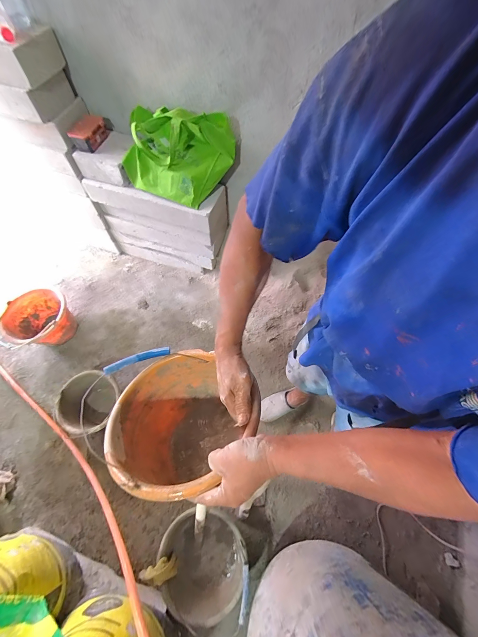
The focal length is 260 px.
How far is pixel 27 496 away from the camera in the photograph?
104.1 cm

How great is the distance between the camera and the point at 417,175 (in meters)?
0.175

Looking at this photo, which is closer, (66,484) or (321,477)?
(321,477)

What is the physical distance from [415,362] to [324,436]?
5.98 inches

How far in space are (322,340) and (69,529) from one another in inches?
48.48

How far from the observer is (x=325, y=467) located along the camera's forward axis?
309 mm

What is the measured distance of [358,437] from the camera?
12.86 inches

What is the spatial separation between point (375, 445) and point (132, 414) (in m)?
0.435

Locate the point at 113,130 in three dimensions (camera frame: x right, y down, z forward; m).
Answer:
(-0.530, -0.791, 1.093)

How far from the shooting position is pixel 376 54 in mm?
168

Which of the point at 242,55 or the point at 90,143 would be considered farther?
the point at 90,143

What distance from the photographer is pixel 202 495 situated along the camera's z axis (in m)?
0.360

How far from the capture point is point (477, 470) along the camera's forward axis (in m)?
0.236

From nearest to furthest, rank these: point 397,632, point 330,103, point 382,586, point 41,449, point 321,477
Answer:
point 330,103 < point 321,477 < point 397,632 < point 382,586 < point 41,449

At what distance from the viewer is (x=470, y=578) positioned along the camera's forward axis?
0.893 meters

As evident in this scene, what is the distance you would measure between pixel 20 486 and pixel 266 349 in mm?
1187

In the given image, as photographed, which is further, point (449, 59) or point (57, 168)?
point (57, 168)

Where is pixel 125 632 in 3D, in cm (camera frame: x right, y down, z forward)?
(-27.9, 77.6, 64.1)

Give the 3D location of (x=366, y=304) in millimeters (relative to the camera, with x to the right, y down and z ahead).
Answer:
(135, -15, 273)

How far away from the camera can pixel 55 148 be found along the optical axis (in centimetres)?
104.4

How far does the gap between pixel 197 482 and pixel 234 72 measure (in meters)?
1.082

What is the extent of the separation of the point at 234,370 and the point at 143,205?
0.992 m

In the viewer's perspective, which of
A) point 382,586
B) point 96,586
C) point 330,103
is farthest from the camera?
point 96,586
